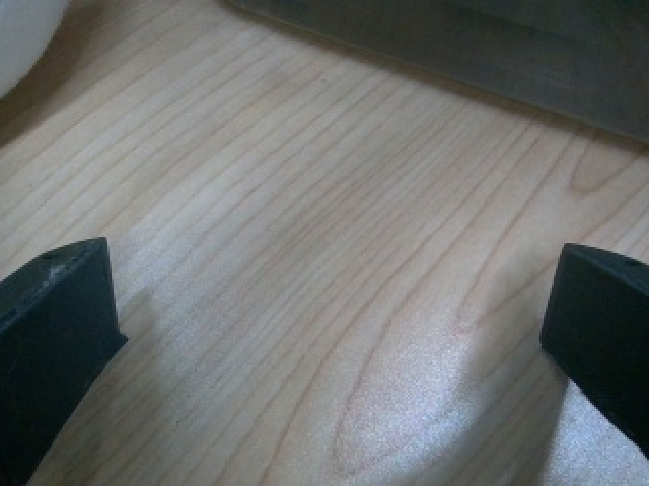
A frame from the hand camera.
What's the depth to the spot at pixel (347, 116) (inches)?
4.8 inches

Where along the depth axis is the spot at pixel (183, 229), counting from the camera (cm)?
10.4 centimeters

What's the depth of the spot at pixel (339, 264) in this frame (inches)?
4.1 inches

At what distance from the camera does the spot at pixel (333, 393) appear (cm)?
9.1 centimeters

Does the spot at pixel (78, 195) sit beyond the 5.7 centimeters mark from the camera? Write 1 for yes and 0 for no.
1

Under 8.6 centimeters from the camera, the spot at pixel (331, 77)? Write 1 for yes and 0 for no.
0

